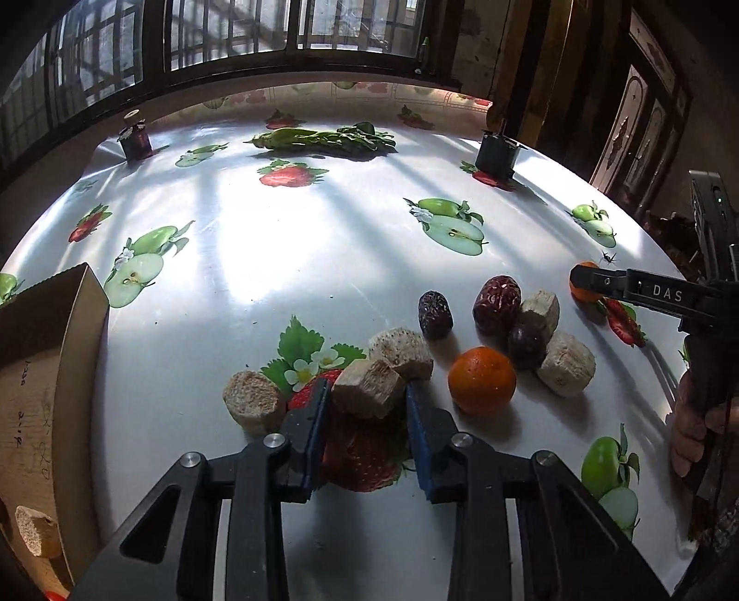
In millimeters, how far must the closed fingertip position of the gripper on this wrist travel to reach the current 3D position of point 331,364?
21

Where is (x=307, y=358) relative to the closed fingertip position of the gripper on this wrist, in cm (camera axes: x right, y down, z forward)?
(-3.0, -1.2, 0.7)

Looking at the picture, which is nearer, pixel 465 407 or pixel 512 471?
pixel 512 471

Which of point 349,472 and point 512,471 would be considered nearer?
point 512,471

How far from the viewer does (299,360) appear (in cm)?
13.6

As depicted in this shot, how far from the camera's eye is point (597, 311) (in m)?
0.188

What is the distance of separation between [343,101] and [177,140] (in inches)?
13.14

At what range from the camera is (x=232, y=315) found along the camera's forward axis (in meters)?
0.148

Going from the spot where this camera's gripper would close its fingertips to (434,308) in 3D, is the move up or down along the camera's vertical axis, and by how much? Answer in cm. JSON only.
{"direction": "up", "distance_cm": 3.7}

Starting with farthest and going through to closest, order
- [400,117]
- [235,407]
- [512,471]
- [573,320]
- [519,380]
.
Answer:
1. [400,117]
2. [573,320]
3. [519,380]
4. [235,407]
5. [512,471]

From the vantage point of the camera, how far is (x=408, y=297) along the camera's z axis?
0.171 m

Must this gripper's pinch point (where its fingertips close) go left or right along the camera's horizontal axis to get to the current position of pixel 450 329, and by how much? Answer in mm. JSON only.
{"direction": "right", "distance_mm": 44}

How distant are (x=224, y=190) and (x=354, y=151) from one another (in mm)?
169

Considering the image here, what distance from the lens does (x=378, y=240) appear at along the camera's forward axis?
0.204 meters

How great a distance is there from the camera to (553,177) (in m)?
0.367

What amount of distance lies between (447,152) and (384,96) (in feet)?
0.719

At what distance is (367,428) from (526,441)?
83mm

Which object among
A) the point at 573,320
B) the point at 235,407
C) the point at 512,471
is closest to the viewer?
the point at 512,471

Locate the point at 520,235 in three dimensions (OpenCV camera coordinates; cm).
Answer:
(15.1, -7.5, 24.5)

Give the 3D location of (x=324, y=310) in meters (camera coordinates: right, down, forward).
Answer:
(-0.025, 0.000, 0.158)

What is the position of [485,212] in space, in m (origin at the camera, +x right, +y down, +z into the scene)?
(0.120, -0.101, 0.261)

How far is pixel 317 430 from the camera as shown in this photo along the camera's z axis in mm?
85

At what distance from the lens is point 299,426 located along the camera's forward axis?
86 millimetres

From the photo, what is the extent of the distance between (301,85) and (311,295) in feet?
1.657

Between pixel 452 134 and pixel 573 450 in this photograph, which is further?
pixel 452 134

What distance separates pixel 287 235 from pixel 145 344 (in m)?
0.125

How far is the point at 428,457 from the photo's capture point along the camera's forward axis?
0.074 metres
